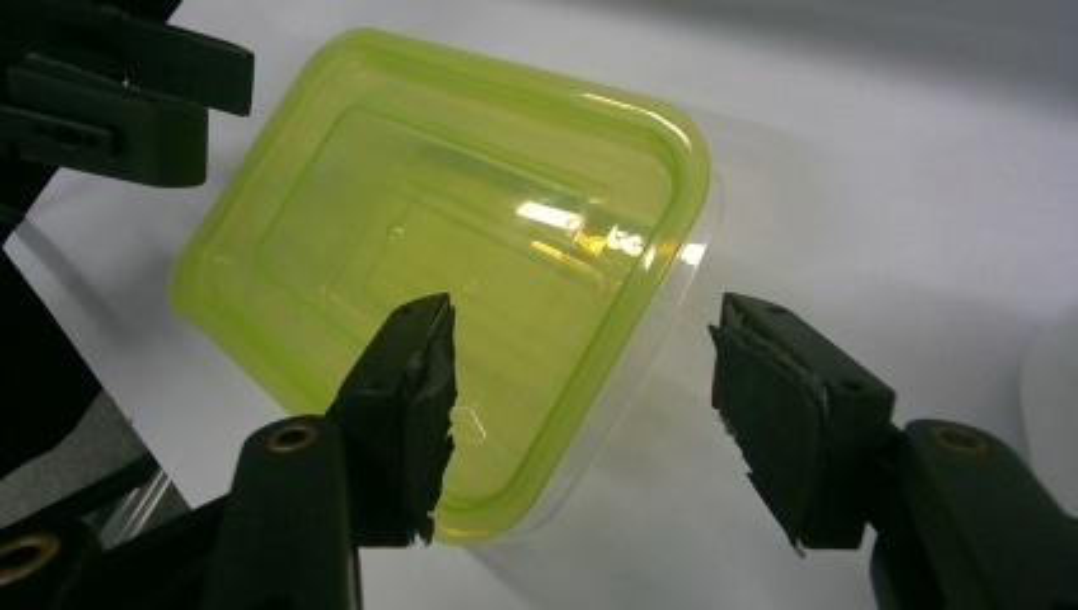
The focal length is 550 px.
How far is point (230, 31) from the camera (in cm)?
31.3
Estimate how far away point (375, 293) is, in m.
0.20
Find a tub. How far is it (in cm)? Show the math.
Position in the image: (471, 240)
Opposite edges: (263, 131), (637, 377)
Apparent span = sqrt((637 - 263)**2 + (377 - 131)**2) = 448 px
Physical span ~ 14.8 cm
Distance = focal length * physical span / apparent span = 550 * 14.8 / 448 = 18.2 cm
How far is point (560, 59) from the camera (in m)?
0.21
